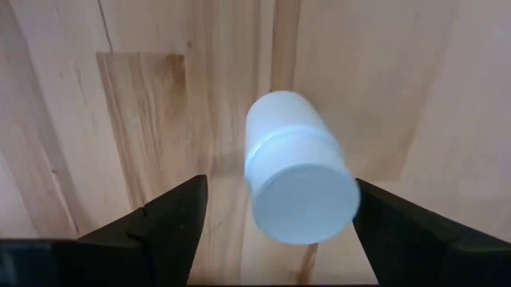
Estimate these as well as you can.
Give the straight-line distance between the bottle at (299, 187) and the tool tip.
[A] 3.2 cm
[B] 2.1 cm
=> [B] 2.1 cm
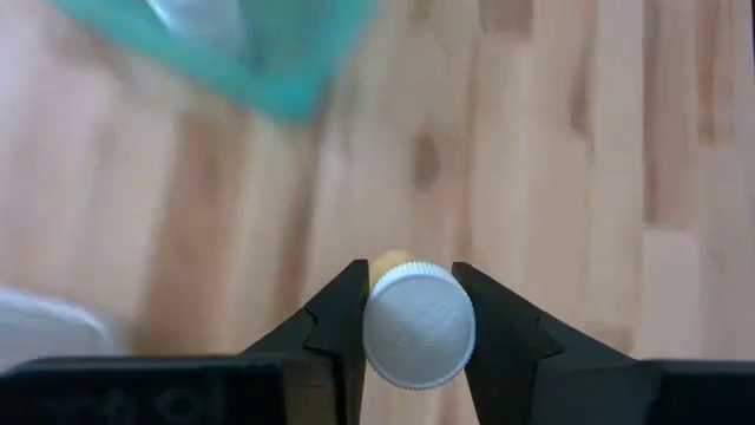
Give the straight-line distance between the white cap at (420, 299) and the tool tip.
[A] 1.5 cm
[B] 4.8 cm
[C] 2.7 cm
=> [C] 2.7 cm
